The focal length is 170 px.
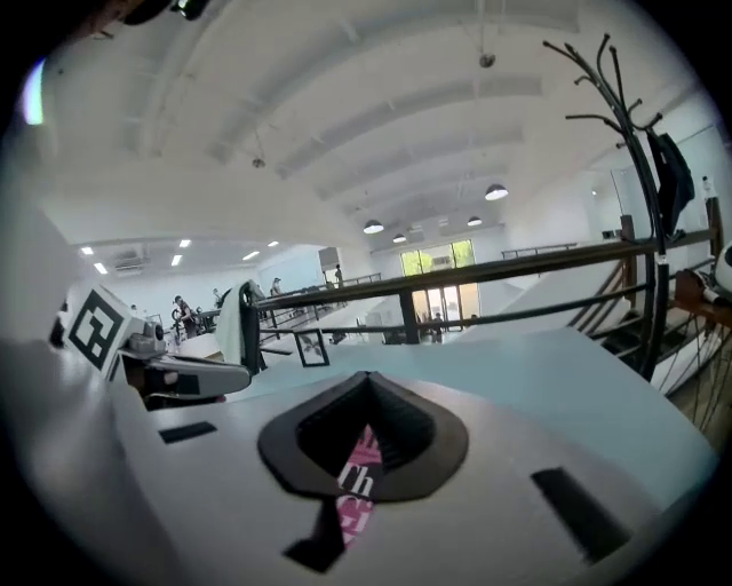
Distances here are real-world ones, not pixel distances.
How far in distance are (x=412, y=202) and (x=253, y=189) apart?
476.2cm

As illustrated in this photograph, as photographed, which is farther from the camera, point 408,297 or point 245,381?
point 408,297

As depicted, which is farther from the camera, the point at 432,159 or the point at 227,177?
the point at 432,159

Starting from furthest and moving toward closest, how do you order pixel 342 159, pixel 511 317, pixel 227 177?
pixel 342 159 > pixel 227 177 > pixel 511 317

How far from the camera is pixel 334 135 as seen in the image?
2.614 meters

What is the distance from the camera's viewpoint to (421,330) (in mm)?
771

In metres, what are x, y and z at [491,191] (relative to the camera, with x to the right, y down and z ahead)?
(2.660, -2.074, 2.992)

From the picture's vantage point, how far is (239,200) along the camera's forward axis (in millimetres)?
2636

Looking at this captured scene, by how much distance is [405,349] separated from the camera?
64.7 centimetres

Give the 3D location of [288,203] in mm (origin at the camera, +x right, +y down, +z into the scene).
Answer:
(-1944, -2033, 3705)

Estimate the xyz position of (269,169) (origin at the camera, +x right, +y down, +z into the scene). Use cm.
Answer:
(-220.3, -258.8, 305.2)

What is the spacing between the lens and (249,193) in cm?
281.1

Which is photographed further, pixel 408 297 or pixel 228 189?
pixel 228 189

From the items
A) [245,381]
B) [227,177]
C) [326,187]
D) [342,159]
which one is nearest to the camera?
[245,381]

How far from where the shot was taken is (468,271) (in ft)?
2.077

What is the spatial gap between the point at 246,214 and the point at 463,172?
546.2 centimetres

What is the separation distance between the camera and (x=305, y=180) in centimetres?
380.5

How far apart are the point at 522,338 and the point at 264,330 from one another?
1611mm

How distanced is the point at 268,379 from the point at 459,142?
193.09 inches

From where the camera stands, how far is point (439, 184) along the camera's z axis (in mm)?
4569

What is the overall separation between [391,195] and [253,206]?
3.940m

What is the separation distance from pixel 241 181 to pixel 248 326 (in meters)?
3.436

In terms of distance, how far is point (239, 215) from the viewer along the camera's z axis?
105.56 inches
